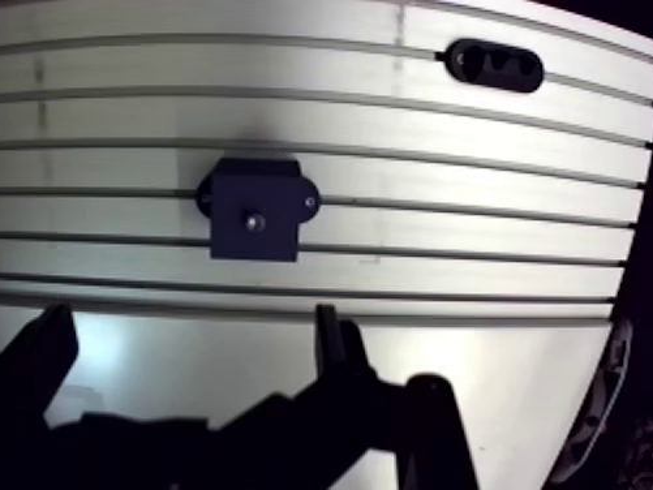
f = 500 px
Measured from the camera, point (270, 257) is 42.5 cm away.
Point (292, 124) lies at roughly 45.6 cm from the camera.
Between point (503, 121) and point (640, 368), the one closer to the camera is point (503, 121).
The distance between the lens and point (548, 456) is 63.7 cm.
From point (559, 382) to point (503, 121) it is 34.7 cm.
